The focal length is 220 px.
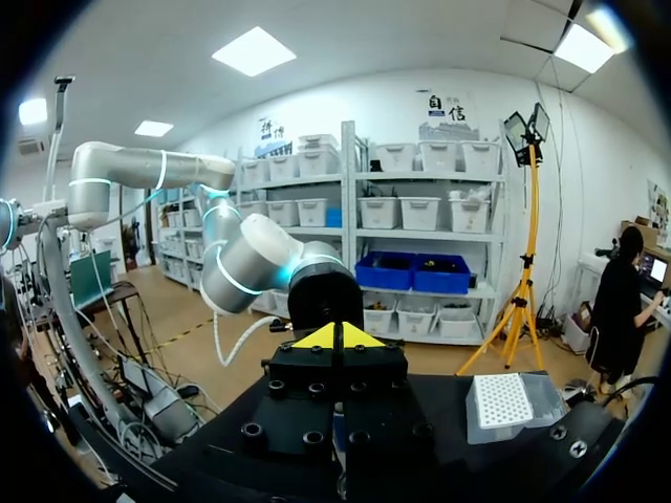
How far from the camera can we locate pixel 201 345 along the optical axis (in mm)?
1554

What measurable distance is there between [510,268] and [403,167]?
137.5 centimetres

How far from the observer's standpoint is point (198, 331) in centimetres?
175.4

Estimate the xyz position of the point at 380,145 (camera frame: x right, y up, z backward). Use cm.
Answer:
(30.4, 75.3, -154.1)

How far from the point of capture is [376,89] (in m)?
1.861

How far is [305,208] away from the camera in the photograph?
181.8 centimetres

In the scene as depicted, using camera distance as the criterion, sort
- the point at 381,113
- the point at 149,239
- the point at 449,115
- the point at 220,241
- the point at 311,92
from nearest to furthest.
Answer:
the point at 220,241
the point at 449,115
the point at 381,113
the point at 311,92
the point at 149,239

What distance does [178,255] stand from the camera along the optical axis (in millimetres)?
2807

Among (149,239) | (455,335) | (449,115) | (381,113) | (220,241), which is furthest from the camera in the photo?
(149,239)

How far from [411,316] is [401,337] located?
19.6cm

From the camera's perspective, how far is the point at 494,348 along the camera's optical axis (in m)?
1.343

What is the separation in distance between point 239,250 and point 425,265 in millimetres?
1600

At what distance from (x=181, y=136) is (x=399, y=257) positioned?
4.249 m

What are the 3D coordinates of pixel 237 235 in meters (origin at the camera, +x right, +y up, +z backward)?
(-0.154, 0.014, -0.309)

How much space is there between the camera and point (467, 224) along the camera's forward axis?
132.1cm

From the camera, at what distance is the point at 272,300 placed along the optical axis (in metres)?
2.066

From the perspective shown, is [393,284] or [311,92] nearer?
[393,284]

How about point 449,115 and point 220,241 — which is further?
point 449,115

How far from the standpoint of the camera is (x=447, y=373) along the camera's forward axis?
125.6cm

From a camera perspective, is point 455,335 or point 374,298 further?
point 374,298

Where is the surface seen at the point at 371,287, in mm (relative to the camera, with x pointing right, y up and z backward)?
(236, -320, -1615)

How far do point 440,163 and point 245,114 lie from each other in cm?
265.7

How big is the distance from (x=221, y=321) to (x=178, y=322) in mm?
544
